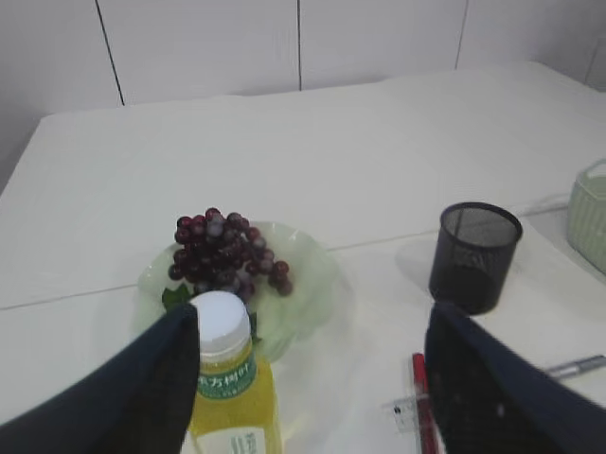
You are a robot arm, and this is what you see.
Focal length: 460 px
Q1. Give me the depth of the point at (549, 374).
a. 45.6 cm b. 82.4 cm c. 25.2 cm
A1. a.

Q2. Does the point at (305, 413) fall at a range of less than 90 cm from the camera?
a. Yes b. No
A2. a.

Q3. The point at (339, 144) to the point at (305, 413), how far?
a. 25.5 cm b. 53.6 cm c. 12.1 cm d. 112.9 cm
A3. b.

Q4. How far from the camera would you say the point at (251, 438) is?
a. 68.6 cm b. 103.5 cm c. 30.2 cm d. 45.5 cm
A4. c.

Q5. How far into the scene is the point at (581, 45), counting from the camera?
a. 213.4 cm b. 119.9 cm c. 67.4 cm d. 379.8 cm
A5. b.

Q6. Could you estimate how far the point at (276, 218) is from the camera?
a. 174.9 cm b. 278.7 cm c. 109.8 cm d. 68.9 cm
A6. d.

